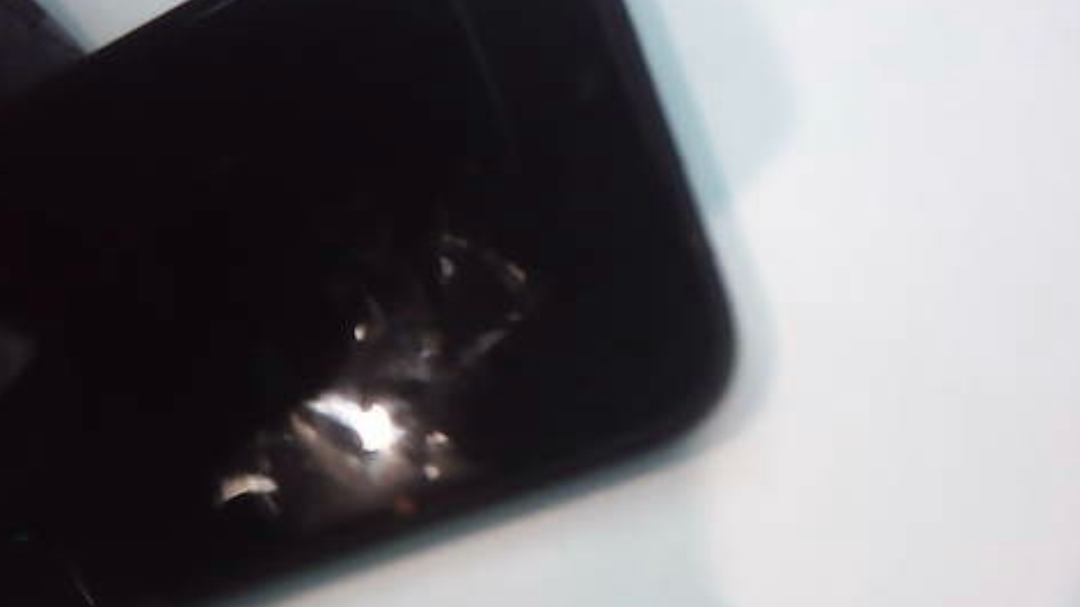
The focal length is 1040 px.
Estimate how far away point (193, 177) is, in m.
0.143
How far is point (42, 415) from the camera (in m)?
0.150
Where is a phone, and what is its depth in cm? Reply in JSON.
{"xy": [344, 248], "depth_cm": 13.5}
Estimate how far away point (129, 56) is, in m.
0.147
